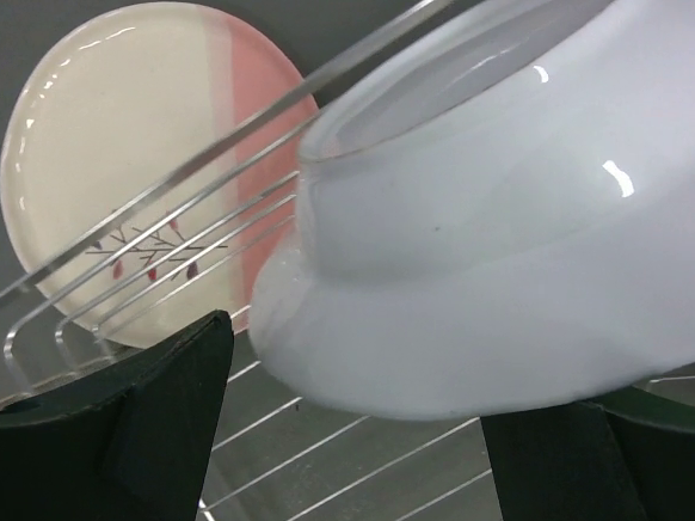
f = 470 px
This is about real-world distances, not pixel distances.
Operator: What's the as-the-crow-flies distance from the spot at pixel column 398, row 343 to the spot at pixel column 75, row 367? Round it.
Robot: 29 centimeters.
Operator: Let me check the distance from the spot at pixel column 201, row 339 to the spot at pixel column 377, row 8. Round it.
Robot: 24 centimeters.
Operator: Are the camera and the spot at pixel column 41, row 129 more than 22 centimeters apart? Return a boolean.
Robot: True
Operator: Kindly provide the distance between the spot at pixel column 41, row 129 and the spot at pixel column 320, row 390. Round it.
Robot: 29 centimeters.
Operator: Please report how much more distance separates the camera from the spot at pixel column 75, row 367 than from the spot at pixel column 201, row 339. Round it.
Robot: 18 centimeters.
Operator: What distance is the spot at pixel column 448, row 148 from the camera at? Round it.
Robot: 9 centimeters.
